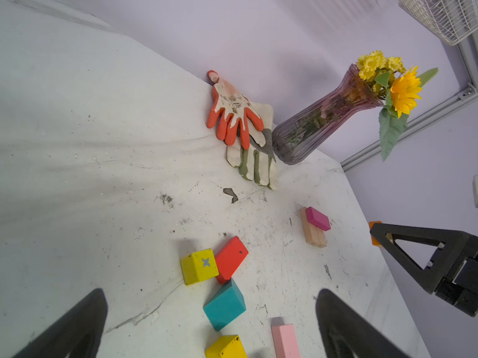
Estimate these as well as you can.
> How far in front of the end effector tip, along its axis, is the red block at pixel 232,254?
5.9in
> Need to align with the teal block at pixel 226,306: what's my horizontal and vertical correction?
0.6in to the right and 5.4in down
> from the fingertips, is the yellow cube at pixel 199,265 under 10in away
yes
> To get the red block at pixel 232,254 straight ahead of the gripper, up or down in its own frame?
down
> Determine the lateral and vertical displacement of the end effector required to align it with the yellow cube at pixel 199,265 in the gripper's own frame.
0.5in to the left and 3.6in down
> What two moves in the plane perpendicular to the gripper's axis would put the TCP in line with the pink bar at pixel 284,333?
3.7in to the right and 7.8in down
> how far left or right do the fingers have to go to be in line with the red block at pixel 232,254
1.1in to the right
